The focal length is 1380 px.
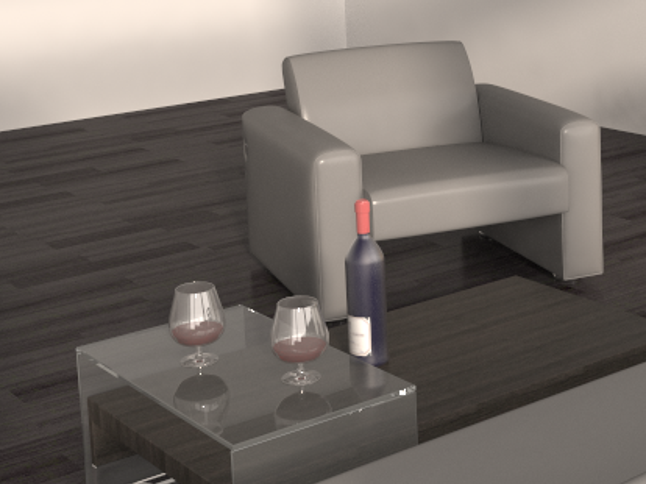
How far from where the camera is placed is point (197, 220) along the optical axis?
5451 mm

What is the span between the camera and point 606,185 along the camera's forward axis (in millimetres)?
5608

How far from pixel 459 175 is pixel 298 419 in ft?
5.36

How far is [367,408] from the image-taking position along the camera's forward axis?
2686mm

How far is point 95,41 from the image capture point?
7656mm

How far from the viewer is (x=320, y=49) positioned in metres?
8.44

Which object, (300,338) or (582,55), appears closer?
(300,338)

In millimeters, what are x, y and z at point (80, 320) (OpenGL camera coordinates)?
(-726, -228, -4383)

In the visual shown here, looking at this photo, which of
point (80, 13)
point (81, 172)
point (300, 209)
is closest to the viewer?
point (300, 209)

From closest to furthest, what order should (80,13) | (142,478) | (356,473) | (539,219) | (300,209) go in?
(356,473) → (142,478) → (300,209) → (539,219) → (80,13)

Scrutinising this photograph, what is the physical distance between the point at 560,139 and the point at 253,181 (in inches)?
41.3

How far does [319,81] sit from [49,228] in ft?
4.63

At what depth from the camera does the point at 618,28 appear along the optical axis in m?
6.50

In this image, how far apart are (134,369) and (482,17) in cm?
481

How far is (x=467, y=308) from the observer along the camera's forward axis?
347 cm

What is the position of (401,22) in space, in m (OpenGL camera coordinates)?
(0.45, 1.27, -8.00)

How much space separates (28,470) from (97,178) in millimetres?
3021

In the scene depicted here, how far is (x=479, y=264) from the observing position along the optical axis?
466 centimetres

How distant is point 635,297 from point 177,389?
1.88 metres

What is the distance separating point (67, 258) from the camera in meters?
5.06

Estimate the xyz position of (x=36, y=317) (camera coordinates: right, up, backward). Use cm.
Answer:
(-87, -22, -444)

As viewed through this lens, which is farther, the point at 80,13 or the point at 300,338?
the point at 80,13

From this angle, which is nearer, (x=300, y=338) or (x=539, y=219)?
(x=300, y=338)
